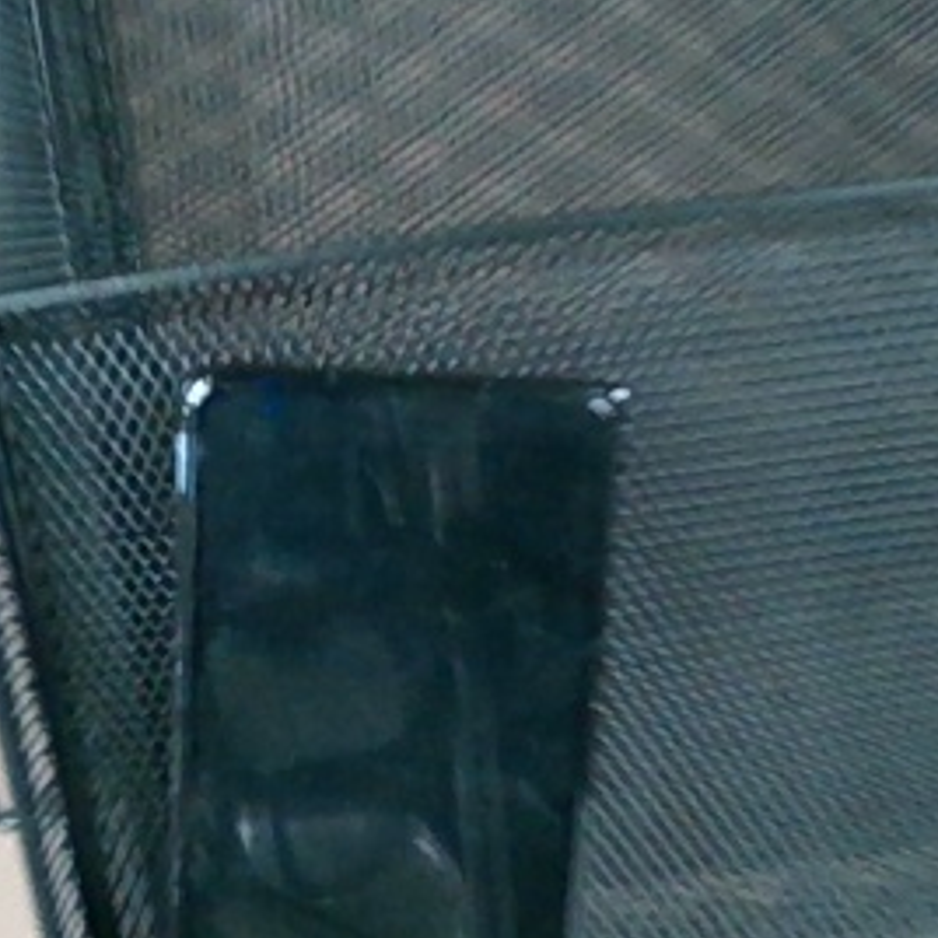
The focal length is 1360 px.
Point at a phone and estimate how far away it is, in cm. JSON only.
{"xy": [393, 537], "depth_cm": 23.6}
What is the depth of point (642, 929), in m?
0.383
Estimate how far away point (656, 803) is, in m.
0.378
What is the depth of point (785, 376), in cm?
35.3
